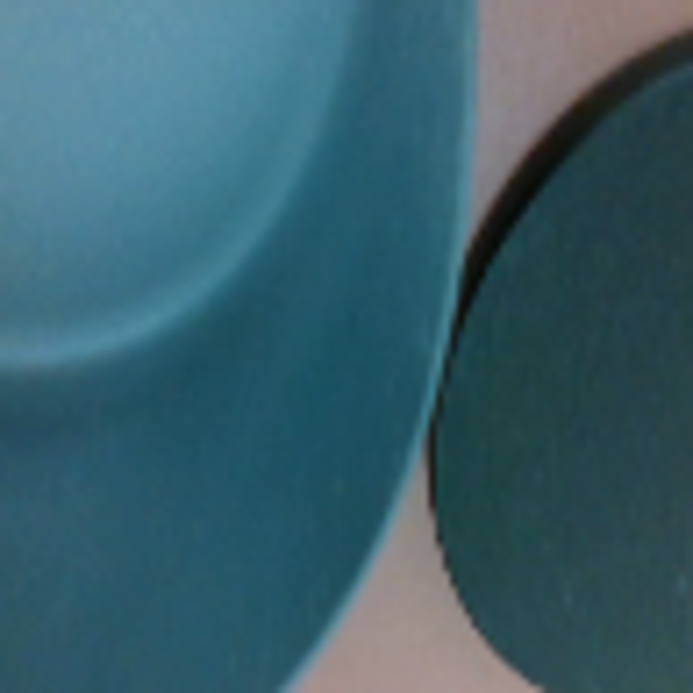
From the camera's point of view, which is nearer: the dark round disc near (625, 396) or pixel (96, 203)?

pixel (96, 203)

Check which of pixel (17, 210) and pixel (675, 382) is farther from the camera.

pixel (675, 382)

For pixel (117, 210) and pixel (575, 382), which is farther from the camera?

pixel (575, 382)

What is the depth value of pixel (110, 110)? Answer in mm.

116mm

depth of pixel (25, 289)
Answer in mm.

122mm

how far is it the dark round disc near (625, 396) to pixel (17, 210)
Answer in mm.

98mm

